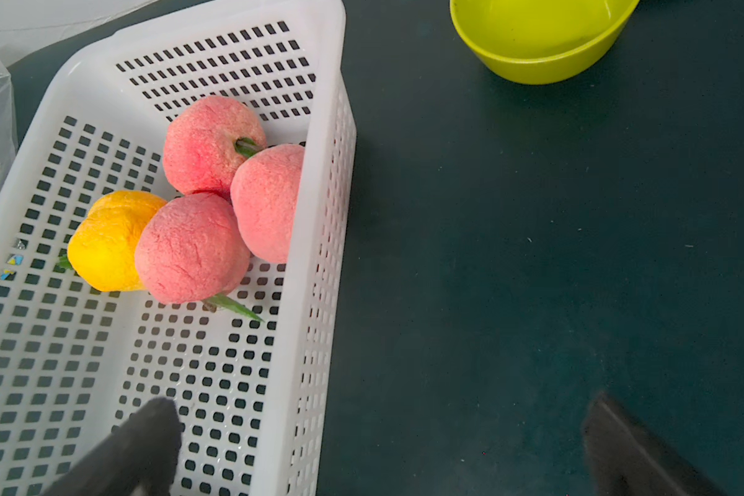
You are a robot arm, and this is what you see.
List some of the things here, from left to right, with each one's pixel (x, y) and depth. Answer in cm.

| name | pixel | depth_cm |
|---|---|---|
| yellow fruit | [101, 249] | 29.2 |
| pink peach | [194, 249] | 27.1 |
| pink peach | [200, 154] | 30.3 |
| pink peach | [265, 189] | 25.8 |

